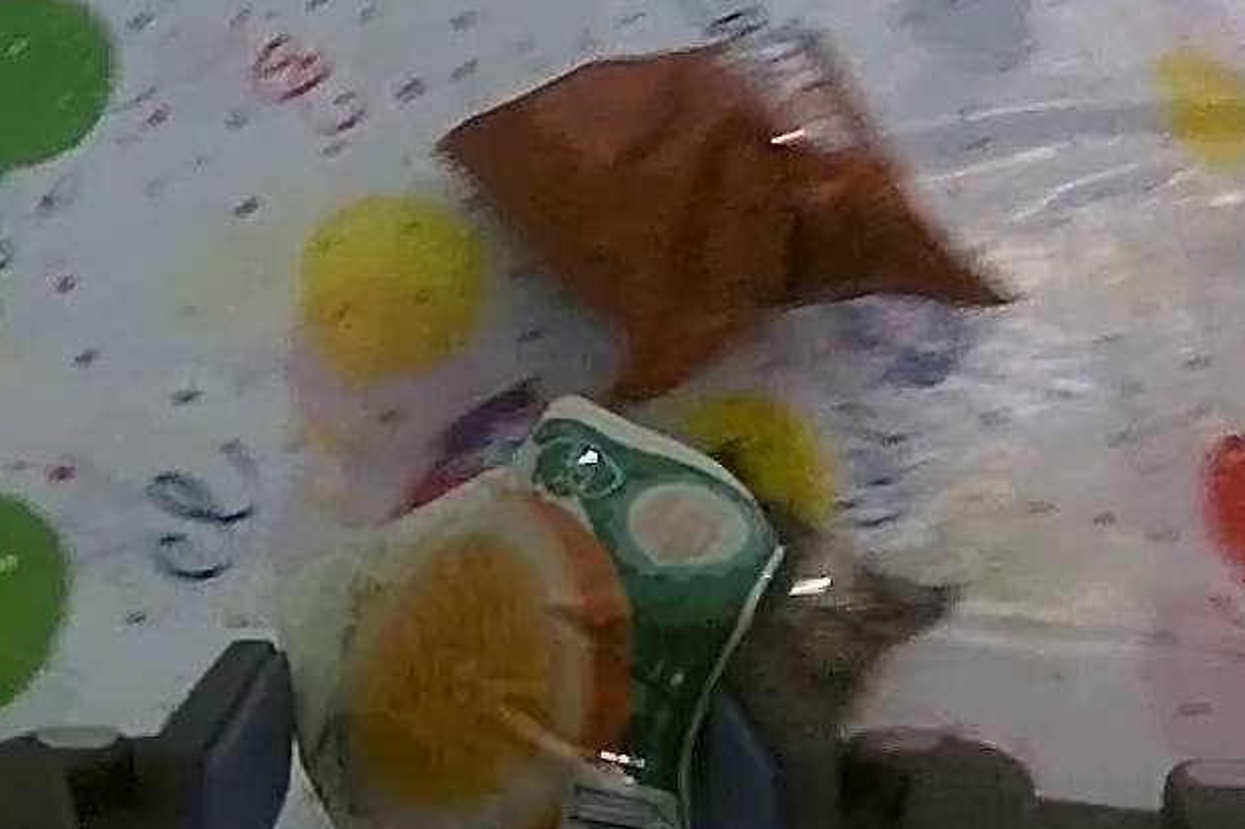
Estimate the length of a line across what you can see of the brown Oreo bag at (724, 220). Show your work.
Actual span ≈ 5.6 cm
Edges: (679, 53), (752, 325)
Span in the image = sqrt((752 - 679)^2 + (325 - 53)^2) = 282 px
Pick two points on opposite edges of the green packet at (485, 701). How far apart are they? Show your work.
Actual span ≈ 3.8 cm
Edges: (285, 648), (689, 756)
Span in the image = sqrt((689 - 285)^2 + (756 - 648)^2) = 418 px
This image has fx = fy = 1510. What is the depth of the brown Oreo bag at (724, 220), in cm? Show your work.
Distance = focal length * actual span / span in the image = 1510 * 5.6 / 282 = 30.0 cm
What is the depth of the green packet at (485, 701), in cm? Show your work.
Distance = focal length * actual span / span in the image = 1510 * 3.8 / 418 = 13.7 cm
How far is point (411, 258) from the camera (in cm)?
30.7
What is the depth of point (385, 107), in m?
0.327
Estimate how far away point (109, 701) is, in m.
0.239
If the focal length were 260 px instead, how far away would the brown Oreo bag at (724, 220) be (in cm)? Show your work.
Distance = focal length * actual span / span in the image = 260 * 5.6 / 282 = 5.2 cm
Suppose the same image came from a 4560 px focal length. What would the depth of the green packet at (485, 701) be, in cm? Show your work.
Distance = focal length * actual span / span in the image = 4560 * 3.8 / 418 = 41.5 cm
